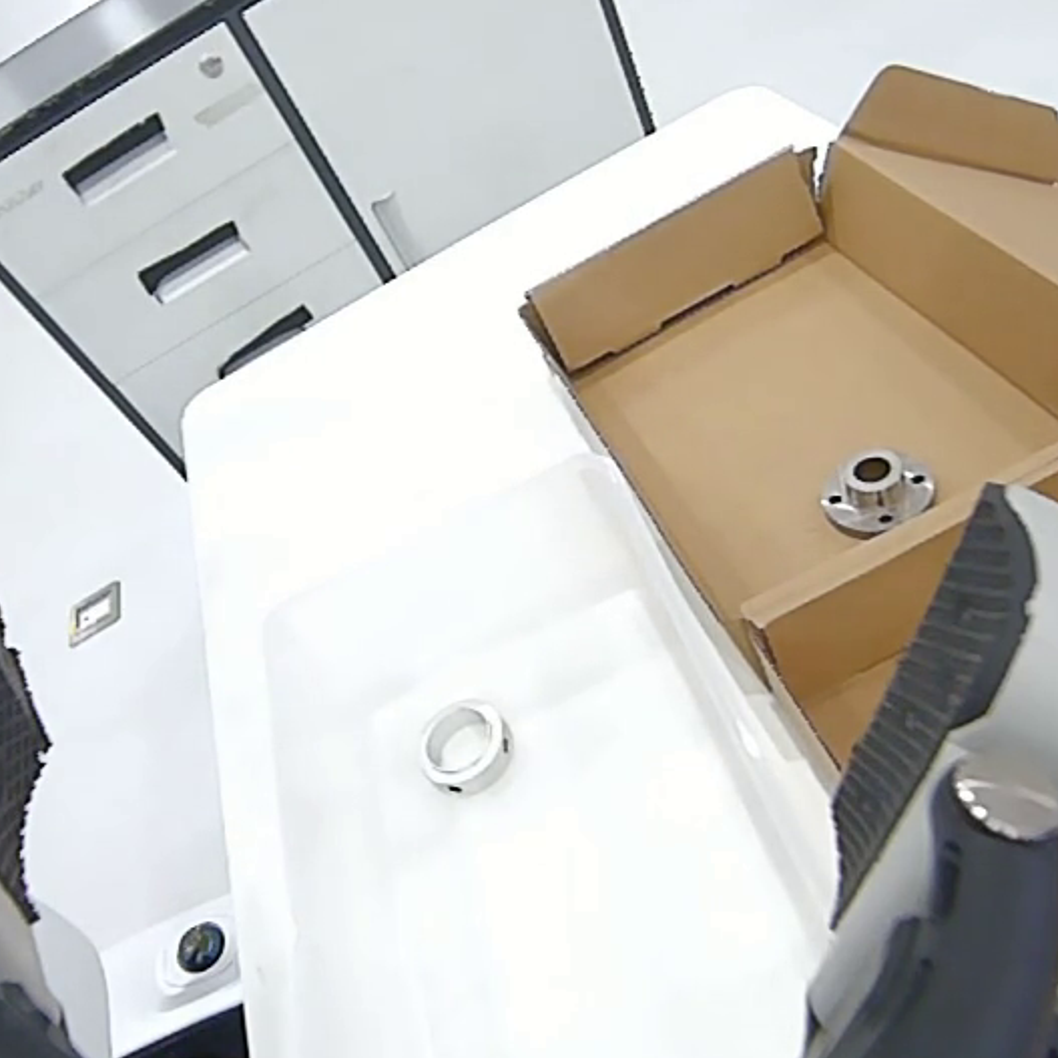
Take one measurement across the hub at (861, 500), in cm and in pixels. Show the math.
Physical size ~ 5.4 cm
Edge pixels: (830, 519), (920, 466)
Apparent size = sqrt((920 - 830)**2 + (519 - 466)**2) = 104 px
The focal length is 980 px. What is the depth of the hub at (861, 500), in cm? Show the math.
Distance = focal length * physical size / apparent size = 980 * 5.4 / 104 = 50.9 cm
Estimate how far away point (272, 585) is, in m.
0.670
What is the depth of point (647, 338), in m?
0.669
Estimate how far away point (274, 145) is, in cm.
104.6
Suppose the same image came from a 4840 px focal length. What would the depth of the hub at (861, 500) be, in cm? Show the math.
Distance = focal length * physical size / apparent size = 4840 * 5.4 / 104 = 251.3 cm
